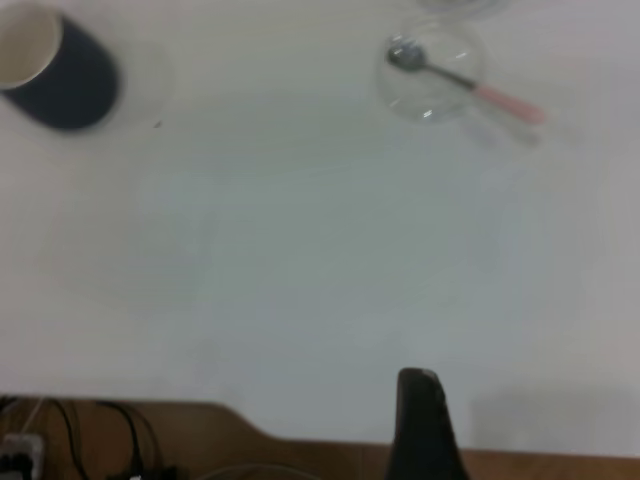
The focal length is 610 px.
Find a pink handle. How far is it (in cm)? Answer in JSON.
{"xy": [527, 112], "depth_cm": 47.2}
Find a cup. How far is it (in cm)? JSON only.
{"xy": [58, 75], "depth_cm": 48.1}
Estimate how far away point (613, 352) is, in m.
0.427
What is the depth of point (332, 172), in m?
0.495
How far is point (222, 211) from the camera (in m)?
0.508
